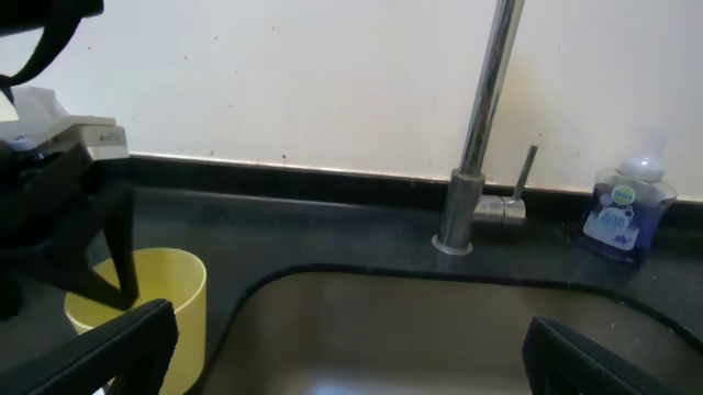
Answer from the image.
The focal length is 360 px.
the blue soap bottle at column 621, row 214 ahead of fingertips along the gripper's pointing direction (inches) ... 11.1
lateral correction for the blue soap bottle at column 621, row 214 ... right
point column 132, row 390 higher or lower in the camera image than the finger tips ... lower
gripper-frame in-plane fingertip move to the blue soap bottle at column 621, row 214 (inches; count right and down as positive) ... (11.8, 5.0)
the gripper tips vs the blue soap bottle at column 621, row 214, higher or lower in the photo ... lower
